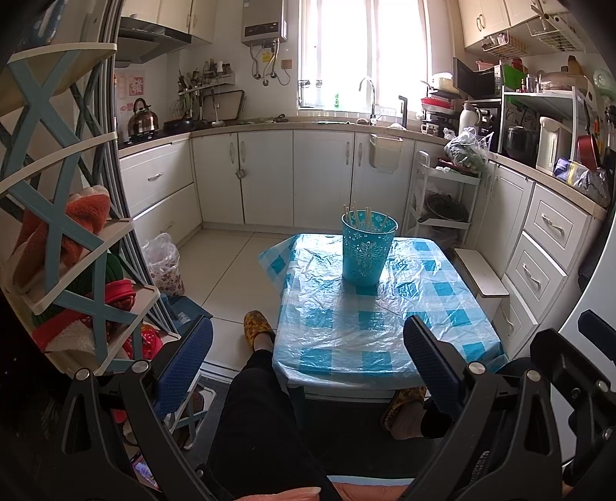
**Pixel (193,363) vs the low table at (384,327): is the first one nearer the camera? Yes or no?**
yes

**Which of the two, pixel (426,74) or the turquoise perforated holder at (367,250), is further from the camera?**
pixel (426,74)

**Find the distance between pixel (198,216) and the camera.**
171.9 centimeters

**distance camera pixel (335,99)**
170.6 centimeters

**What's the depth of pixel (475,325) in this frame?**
44.4 centimeters

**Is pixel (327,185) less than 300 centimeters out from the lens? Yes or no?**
yes

